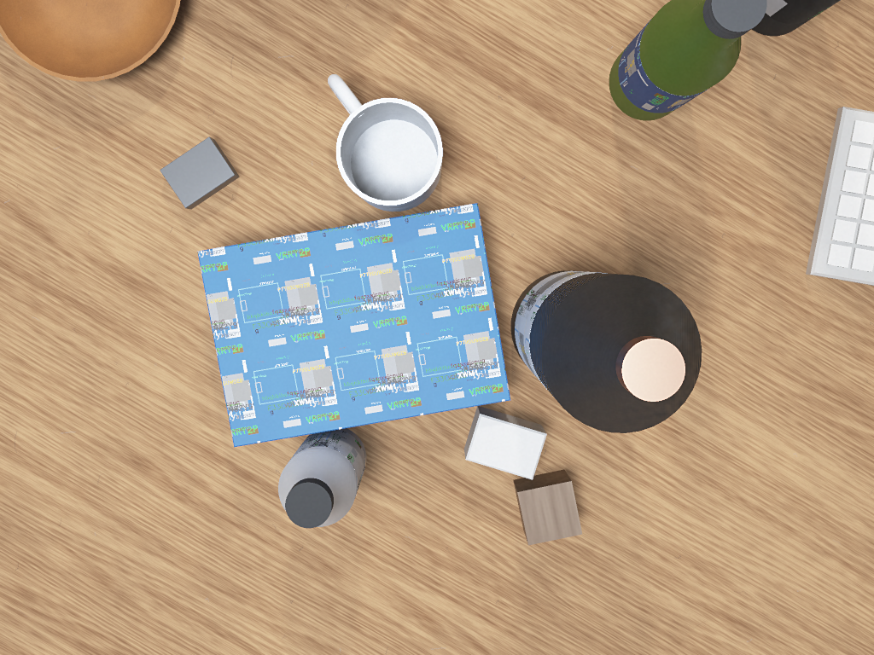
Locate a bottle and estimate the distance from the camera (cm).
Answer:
(681, 55), 59.7 cm

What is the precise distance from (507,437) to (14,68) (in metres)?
0.47

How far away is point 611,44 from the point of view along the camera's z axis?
2.490ft

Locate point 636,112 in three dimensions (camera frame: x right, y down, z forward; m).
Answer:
(0.150, -0.162, 0.739)

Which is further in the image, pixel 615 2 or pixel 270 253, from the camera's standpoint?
pixel 615 2

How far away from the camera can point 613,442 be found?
2.558ft

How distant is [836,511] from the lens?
0.78 m

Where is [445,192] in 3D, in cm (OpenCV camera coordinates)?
(0.6, -10.6, 76.6)

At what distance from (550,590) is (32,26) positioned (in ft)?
1.95

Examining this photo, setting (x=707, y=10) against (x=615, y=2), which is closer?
(x=707, y=10)

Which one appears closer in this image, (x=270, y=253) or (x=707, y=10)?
(x=707, y=10)

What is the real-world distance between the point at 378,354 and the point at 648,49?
0.915 feet

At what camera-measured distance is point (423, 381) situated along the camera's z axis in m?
0.71

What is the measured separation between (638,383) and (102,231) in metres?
0.48

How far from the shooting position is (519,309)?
728mm

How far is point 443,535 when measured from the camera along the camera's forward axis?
785 mm

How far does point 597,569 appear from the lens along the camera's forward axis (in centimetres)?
78.7

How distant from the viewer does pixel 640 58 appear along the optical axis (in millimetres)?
645
